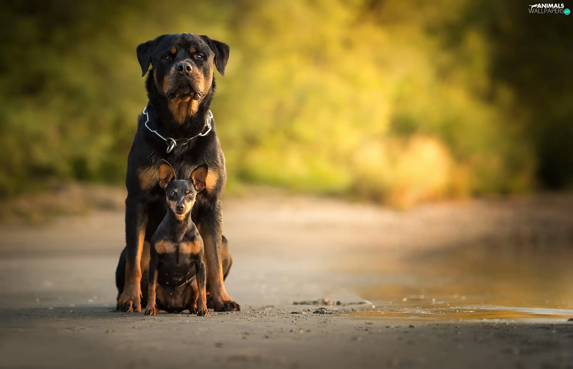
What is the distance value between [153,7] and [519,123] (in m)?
11.0

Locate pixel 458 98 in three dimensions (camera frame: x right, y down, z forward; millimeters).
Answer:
(4819, -2407, 20953)

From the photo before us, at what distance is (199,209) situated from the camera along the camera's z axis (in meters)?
5.83

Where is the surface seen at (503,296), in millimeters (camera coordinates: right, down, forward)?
(2039, 1052, 7031)

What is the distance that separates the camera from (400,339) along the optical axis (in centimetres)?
401

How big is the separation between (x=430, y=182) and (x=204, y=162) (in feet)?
40.5

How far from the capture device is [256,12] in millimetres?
21203

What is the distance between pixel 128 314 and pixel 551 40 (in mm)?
22625

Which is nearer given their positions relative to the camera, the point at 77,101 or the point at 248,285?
the point at 248,285

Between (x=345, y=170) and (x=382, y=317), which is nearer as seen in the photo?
(x=382, y=317)

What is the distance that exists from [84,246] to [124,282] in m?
6.38

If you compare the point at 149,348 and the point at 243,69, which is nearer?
the point at 149,348

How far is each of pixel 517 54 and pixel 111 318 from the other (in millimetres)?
21771

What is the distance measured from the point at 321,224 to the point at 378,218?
55.0 inches

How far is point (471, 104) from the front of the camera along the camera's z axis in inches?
828

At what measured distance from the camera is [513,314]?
529 cm

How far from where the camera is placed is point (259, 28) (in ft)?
69.6

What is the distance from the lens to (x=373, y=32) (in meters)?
23.9

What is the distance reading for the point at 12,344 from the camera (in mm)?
3848

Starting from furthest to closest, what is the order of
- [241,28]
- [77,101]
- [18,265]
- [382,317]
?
[241,28]
[77,101]
[18,265]
[382,317]

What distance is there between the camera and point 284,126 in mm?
21344

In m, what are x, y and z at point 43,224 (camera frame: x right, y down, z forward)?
(-4.42, 0.72, 13.55)

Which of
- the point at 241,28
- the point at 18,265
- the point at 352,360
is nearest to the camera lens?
the point at 352,360
